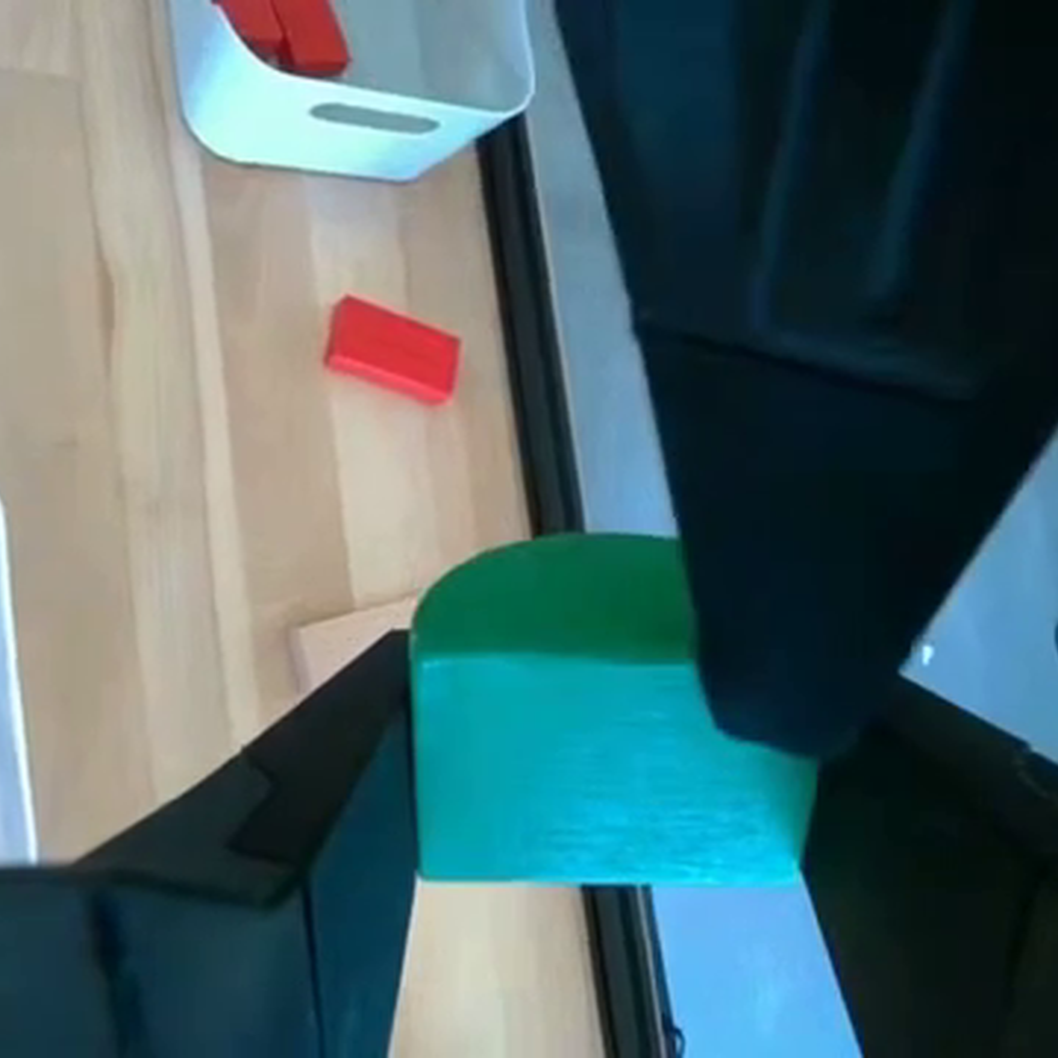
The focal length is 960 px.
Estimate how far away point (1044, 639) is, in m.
2.197
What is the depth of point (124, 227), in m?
0.394
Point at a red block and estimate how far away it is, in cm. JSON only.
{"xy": [392, 351], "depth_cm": 44.0}
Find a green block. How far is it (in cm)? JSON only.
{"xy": [589, 789], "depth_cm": 9.3}
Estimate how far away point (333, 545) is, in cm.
42.3
